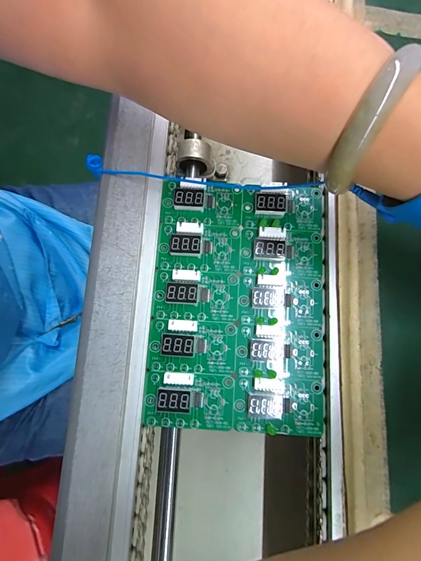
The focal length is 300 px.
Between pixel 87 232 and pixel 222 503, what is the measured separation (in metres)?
0.35

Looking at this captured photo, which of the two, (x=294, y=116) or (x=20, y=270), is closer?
(x=294, y=116)

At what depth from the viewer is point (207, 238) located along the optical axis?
0.762 ft

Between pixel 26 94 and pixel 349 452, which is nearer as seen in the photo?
pixel 349 452

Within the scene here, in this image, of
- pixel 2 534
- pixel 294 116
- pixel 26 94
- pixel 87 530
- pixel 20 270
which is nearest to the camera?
pixel 294 116

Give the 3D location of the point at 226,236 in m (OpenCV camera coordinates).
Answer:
(0.012, -0.034, 0.233)

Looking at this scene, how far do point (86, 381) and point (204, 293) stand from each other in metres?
0.10

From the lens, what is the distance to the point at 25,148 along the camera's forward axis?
1135 mm

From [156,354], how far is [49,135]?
1.24 metres

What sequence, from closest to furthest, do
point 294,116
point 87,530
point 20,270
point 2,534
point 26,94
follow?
point 294,116 < point 87,530 < point 20,270 < point 2,534 < point 26,94

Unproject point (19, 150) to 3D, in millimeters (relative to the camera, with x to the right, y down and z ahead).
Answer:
(-711, -484, 1133)

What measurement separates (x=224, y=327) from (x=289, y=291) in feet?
0.18

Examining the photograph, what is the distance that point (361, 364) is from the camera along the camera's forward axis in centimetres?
20.3

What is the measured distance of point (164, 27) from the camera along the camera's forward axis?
133 millimetres

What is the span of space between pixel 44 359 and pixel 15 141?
1.13 meters

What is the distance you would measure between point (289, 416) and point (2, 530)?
561mm

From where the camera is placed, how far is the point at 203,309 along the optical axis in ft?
0.73

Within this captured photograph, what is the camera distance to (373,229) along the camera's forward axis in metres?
0.22

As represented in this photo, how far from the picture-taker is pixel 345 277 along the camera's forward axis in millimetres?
217

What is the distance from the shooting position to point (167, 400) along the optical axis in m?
0.20

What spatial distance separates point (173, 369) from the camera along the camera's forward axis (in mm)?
215

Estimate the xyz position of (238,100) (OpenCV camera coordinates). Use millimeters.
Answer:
(13, -84, 142)

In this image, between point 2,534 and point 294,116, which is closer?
point 294,116
